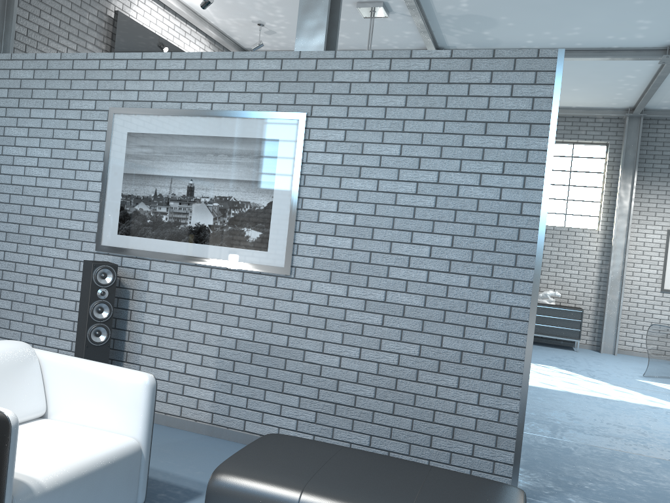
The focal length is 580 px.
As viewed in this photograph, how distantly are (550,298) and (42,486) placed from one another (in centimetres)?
887

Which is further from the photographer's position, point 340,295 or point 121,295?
point 121,295

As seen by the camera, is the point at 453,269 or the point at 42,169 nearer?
the point at 453,269

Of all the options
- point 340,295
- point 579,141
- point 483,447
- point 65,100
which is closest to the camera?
point 483,447

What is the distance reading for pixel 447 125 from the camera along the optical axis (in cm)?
333

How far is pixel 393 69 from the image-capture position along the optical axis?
11.3ft

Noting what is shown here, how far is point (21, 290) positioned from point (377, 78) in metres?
3.02

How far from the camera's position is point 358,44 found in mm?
7760

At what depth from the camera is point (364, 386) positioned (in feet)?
11.3

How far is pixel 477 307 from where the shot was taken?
10.7 ft

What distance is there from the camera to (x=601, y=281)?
9.72 m

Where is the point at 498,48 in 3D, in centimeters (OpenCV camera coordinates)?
(208, -257, 737)

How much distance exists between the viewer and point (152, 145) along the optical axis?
12.9ft

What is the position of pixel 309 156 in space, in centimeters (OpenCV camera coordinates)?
(-16, -59, 359)

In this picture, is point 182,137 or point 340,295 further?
point 182,137

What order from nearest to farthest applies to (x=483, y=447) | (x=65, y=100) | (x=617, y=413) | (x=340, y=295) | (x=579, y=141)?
(x=483, y=447)
(x=340, y=295)
(x=65, y=100)
(x=617, y=413)
(x=579, y=141)

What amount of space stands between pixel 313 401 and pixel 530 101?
2149 mm

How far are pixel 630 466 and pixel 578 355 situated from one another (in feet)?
17.2

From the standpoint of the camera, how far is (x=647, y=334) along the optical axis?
25.3 ft

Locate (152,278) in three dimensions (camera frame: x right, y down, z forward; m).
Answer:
(-1.24, 0.18, 3.94)

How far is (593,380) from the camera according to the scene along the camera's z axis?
23.0 feet

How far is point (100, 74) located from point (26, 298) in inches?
67.9

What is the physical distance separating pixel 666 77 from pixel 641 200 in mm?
2391
